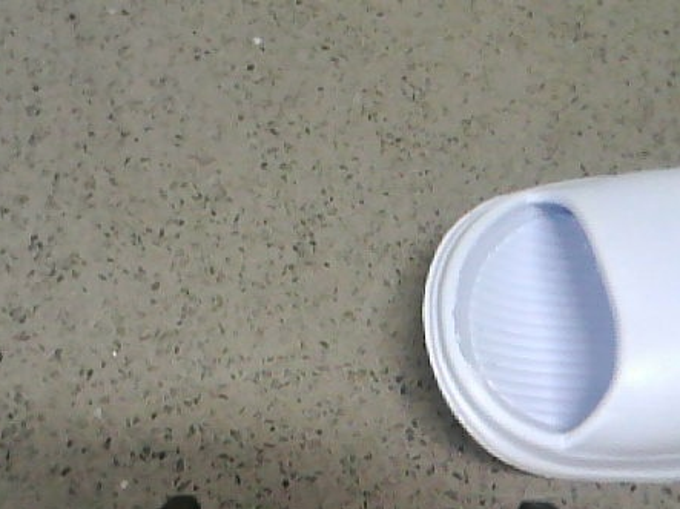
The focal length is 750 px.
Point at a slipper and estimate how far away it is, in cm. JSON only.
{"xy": [645, 325], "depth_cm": 20.4}
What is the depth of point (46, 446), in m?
0.21
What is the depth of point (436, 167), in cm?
27.0
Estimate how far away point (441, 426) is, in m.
0.23
